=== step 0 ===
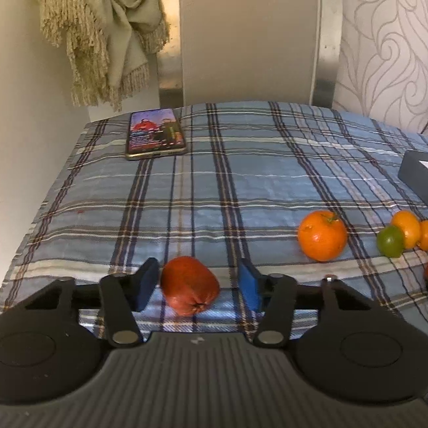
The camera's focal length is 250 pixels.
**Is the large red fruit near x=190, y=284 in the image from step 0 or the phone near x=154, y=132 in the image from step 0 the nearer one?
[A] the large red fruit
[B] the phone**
[A]

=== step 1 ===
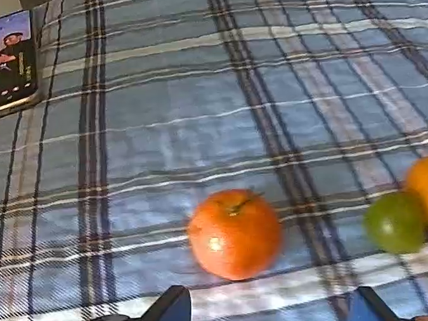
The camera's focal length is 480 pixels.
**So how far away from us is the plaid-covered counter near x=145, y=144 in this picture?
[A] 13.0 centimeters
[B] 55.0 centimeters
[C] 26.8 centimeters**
[C]

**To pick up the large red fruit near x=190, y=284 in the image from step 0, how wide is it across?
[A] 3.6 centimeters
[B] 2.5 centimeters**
[A]

